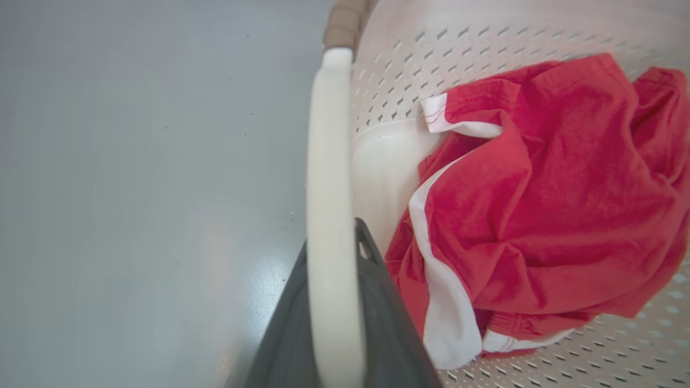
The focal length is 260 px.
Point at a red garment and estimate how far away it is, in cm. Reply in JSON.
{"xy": [552, 213], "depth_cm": 16.7}
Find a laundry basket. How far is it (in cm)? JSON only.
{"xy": [411, 47], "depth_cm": 14.4}
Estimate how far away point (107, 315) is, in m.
0.211
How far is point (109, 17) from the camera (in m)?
0.233
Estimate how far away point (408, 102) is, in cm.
19.2
